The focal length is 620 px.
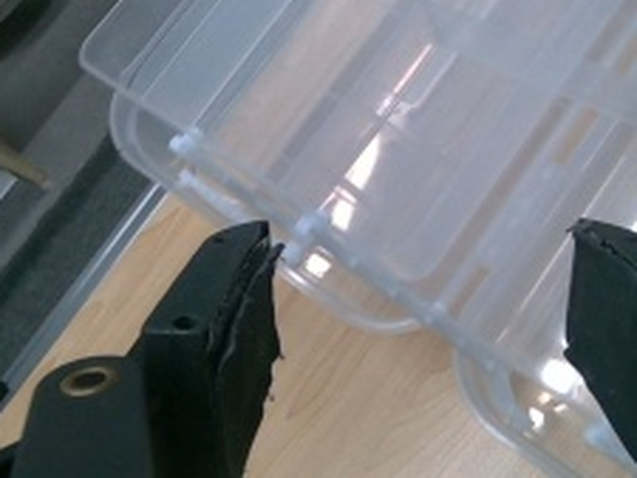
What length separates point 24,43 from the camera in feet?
5.57

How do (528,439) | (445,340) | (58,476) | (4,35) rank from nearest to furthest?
(58,476)
(528,439)
(445,340)
(4,35)

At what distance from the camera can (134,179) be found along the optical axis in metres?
1.35

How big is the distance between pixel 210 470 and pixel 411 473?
0.27 metres

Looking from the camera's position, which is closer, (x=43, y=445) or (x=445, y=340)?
(x=43, y=445)

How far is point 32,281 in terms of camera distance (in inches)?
53.53

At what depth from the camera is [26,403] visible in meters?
0.44

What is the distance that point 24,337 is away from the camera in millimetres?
1307

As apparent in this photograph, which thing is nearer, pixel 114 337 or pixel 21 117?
pixel 114 337

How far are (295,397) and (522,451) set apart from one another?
130mm

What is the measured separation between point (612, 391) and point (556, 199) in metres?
0.26

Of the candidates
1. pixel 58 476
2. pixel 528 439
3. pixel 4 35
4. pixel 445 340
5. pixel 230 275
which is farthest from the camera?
pixel 4 35

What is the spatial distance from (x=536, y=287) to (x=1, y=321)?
1.30 m

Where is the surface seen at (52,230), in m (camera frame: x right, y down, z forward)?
(-0.581, -0.019, 1.390)

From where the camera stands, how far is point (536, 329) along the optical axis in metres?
0.32

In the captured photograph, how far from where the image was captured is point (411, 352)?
342 mm

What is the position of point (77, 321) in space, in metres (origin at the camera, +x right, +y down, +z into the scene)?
(-0.169, 0.058, 0.449)

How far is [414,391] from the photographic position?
1.095ft

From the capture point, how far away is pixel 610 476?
0.922ft

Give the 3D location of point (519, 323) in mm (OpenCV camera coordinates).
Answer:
(107, 45, 320)

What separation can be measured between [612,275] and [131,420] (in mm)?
69

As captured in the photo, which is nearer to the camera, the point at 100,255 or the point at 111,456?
the point at 111,456

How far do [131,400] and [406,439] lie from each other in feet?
0.93
